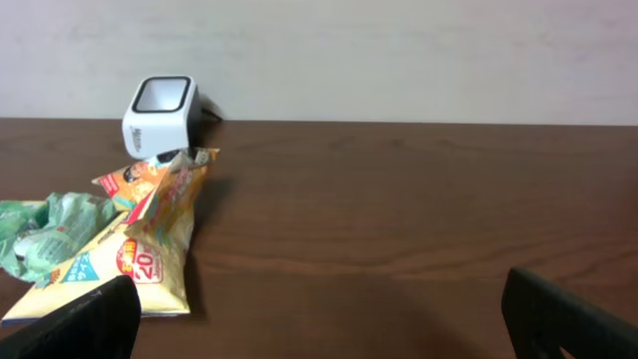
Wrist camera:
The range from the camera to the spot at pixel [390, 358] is 253 mm.
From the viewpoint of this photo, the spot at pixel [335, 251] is 344 mm away.
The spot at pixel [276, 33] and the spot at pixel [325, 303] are 413 mm apart.
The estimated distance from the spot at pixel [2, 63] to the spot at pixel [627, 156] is 975 mm.
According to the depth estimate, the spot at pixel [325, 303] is 293 mm from the camera.
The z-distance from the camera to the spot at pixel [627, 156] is 508 mm.
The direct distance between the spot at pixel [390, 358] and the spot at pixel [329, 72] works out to 436 mm.
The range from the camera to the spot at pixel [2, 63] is 577 mm.
